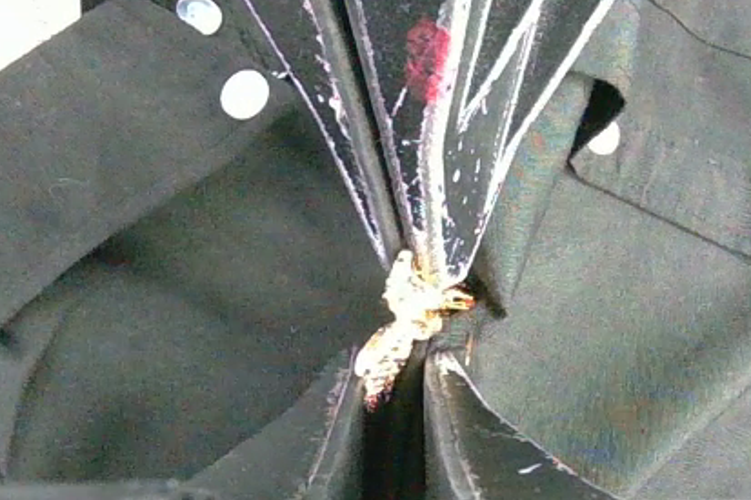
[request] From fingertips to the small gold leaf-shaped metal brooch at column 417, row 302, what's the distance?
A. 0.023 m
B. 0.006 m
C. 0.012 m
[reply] A. 0.023 m
